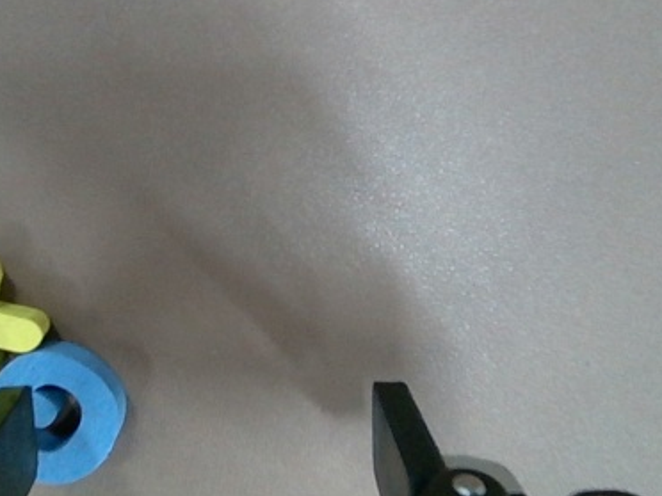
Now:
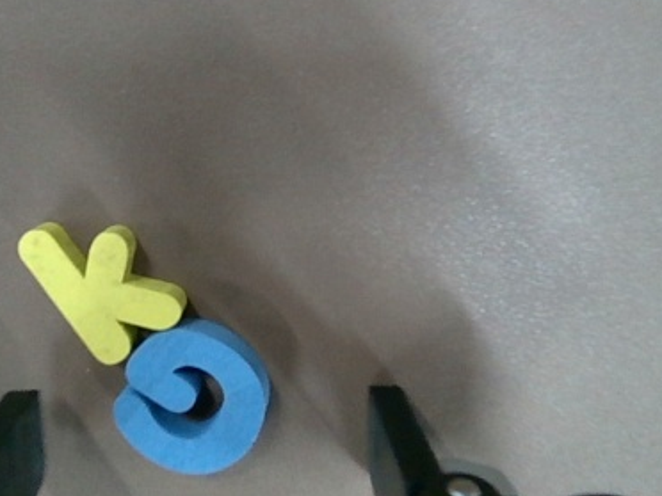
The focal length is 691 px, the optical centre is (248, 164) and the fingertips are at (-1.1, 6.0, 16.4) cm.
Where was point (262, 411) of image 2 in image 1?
[118, 423]
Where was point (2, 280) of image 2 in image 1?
out of view
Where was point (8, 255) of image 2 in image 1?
out of view
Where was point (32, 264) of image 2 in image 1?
out of view
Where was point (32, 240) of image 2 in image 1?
out of view
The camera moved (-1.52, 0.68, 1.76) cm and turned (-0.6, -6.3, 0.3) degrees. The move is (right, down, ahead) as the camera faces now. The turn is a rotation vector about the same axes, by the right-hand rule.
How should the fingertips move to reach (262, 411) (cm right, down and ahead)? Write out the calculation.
In image 1: (118, 423)
Lens distortion: small
Without the rotation = (118, 423) rotated by (0.6, 6.3, -0.3) degrees = (197, 412)
Parallax in x = 197 - 262 = -65 px
Pixels from centre = 197 - 248 = -51 px
Depth = (focal length · move right - pixels from centre · move ahead) / parallax = (691 · (-1.52) - (-51) · 1.76) / (-65) = (-1050.32 - (-89.76)) / (-65) = -960.56 / (-65) = 14.8 cm
Right of the camera = (x - centre x) · depth / focal length = (262 - 248) · 14.8 / 691 = 0.3 cm
Down from the camera = (y - centre y) · depth / focal length = (411 - 164) · 14.8 / 691 = 5.3 cm
Offset = (right, down, depth) - fingertips = (0.3, 5.3, 14.8) - (-1.1, 6.0, 16.4) = (1.4, -0.7, -1.6) cm
Is that point where the fingertips would close? yes
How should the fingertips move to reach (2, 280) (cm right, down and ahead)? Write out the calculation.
In image 1: out of view, so can't triangulate
Depth by eye ≈ 15.3 cm
Right of the camera = (x - centre x) · depth / focal length = (2 - 248) · 15.3 / 691 = -5.4 cm
Down from the camera = (y - centre y) · depth / focal length = (280 - 164) · 15.3 / 691 = 2.6 cm
Offset = (right, down, depth) - fingertips = (-5.4, 2.6, 15.3) - (-1.1, 6.0, 16.4) = (-4.3, -3.4, -1.1) cm
Is that point where the fingertips would close? no
